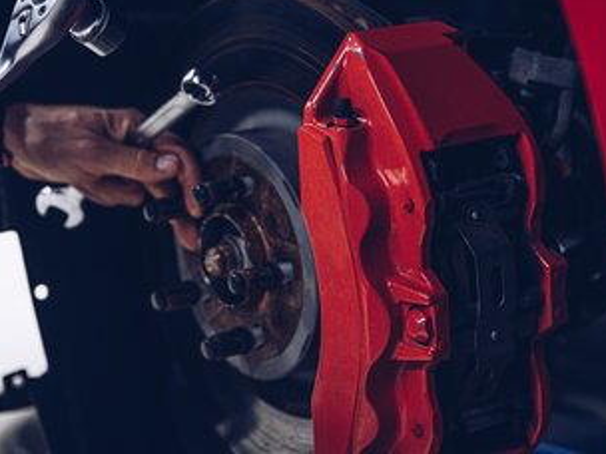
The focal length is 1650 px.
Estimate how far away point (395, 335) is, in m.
0.978
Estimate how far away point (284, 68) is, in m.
1.171
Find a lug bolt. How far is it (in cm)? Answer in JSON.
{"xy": [232, 343], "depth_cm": 114.5}
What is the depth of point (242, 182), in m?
1.162
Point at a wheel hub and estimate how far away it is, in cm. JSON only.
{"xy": [254, 259], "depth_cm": 113.9}
